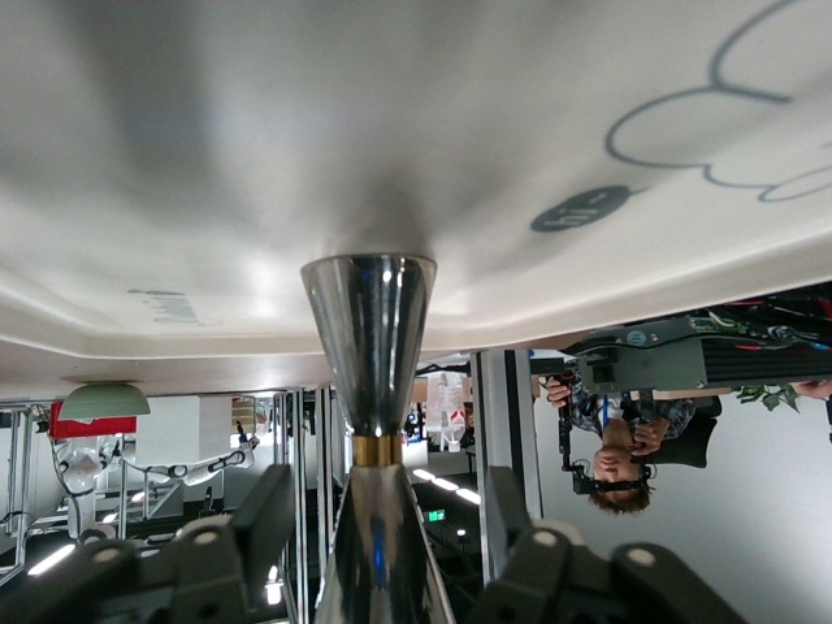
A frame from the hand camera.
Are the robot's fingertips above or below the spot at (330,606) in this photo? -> Above.
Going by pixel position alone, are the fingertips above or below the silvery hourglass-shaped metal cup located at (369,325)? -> Below.
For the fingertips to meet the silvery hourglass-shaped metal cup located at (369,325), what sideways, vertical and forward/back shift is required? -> 0.1 inches to the left, 2.5 inches up, 1.0 inches back.
